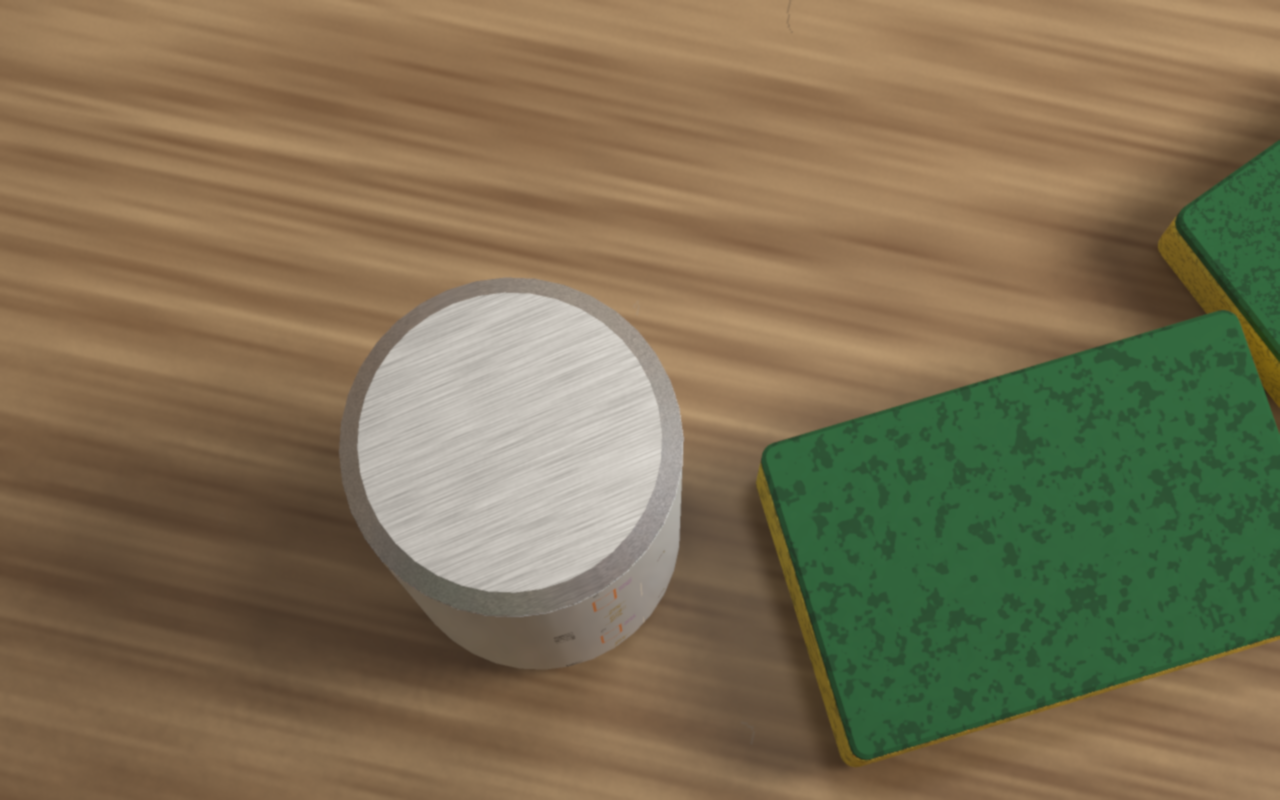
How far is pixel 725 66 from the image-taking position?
2.037 ft

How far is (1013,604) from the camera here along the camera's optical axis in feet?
1.828

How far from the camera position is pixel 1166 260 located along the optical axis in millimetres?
608

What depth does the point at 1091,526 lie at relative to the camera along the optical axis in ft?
1.838

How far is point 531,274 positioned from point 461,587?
152 millimetres

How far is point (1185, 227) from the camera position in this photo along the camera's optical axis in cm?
58.4

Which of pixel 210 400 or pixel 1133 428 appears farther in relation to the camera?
pixel 210 400

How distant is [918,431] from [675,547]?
0.060m

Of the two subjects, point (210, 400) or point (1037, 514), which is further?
point (210, 400)

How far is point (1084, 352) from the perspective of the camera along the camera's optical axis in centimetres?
56.8

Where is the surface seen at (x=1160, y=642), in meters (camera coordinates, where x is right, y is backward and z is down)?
(0.115, -0.555, 0.053)

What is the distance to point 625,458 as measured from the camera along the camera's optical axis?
47.8cm

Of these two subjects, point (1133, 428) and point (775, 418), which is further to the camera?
point (775, 418)

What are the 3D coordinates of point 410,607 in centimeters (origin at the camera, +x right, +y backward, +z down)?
(-5.4, -59.6, 4.9)

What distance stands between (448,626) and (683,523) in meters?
0.082

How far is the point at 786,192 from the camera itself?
2.016ft

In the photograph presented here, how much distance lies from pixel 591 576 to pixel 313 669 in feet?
0.457
